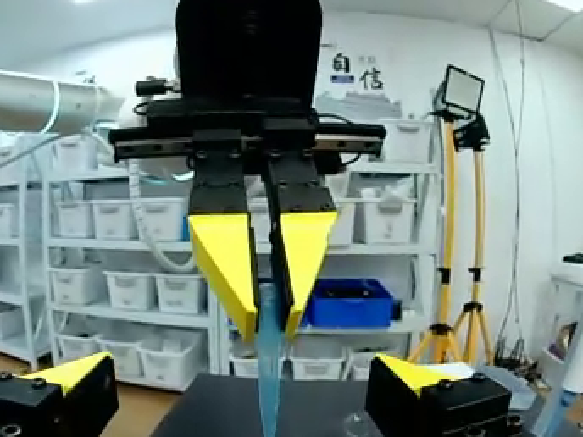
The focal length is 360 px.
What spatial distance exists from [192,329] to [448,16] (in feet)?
9.589

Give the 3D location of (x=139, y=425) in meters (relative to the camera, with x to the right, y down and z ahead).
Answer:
(-0.758, 1.079, 1.504)

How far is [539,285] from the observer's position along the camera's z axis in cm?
222.6

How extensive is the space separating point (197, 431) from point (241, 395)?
0.146 metres

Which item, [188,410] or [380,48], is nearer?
[188,410]

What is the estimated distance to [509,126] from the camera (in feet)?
7.414

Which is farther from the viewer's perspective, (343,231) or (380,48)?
(380,48)

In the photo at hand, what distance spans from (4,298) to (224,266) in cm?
278.3

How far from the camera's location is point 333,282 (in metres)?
2.238

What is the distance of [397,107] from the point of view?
2302mm

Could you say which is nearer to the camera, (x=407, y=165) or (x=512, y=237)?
(x=407, y=165)

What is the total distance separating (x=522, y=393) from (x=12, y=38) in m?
3.702

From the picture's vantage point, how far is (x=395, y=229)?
70.60 inches

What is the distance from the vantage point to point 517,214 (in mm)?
2211

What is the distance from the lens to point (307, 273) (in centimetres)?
11.5

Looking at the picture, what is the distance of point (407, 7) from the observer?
221.6 cm

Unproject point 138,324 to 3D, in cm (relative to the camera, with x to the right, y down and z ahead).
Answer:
(-101.7, 71.1, 216.8)
